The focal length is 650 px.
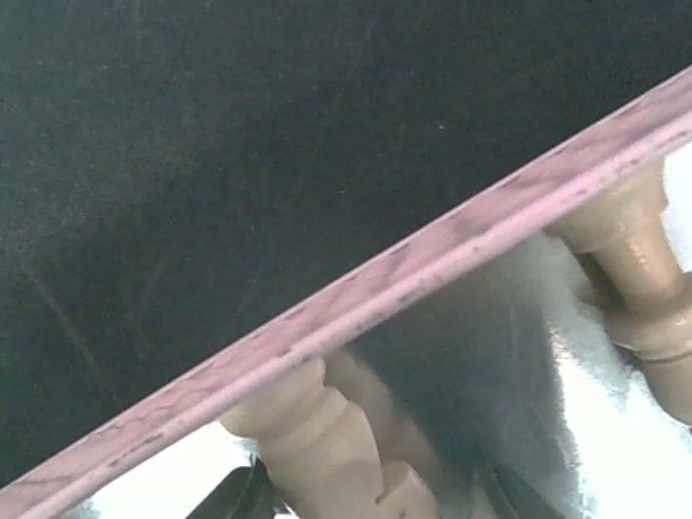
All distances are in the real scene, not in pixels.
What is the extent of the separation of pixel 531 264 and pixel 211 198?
0.049 m

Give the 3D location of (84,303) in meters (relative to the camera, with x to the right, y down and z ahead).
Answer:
(-0.042, 0.007, 0.105)

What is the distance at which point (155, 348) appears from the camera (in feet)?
0.343

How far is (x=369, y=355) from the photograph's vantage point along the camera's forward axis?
0.315ft

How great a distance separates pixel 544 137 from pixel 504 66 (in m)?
0.012

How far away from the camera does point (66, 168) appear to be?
4.05 inches

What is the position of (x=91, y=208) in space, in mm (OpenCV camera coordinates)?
(-41, -8, 103)

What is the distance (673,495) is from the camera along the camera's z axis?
9.4 cm

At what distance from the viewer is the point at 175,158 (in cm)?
10.1

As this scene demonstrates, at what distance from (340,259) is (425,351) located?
0.75 inches

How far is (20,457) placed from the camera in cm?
10.9

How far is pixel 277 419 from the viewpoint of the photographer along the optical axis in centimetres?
8.1

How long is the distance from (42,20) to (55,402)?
62 mm

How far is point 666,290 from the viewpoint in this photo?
7.4 centimetres

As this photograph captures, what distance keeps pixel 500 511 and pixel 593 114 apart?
57mm

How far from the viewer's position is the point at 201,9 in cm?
9.8

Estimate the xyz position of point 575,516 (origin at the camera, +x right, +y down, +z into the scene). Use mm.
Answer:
(35, 39, 96)

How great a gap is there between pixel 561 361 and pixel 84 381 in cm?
7.6
